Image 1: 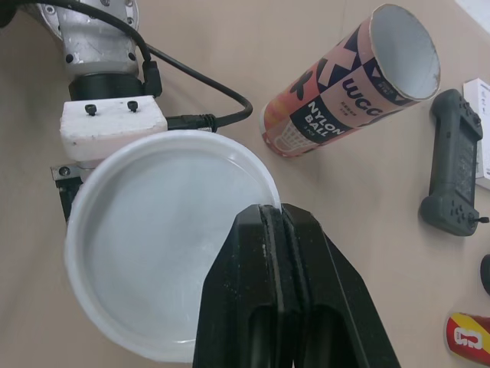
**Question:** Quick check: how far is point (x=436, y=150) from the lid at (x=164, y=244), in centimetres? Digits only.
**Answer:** 45.9

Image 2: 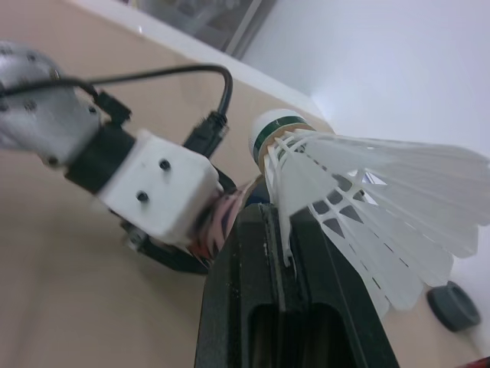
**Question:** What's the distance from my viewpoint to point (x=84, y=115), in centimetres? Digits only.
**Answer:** 18.3

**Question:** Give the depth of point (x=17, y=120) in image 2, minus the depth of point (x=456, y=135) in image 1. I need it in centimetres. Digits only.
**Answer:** -26.5

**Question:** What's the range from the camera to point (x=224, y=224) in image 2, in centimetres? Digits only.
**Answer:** 16.3

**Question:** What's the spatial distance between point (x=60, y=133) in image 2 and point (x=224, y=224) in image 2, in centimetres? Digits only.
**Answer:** 11.0

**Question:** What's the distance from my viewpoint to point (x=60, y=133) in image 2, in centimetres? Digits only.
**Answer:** 17.5

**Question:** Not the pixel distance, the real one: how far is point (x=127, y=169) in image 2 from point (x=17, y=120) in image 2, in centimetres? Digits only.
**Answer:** 6.3

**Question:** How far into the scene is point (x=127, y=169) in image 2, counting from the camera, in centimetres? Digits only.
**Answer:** 17.8

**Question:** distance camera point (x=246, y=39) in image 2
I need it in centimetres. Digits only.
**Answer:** 117.3

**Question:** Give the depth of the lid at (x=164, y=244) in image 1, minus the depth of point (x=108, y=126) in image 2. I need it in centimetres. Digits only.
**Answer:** -9.2

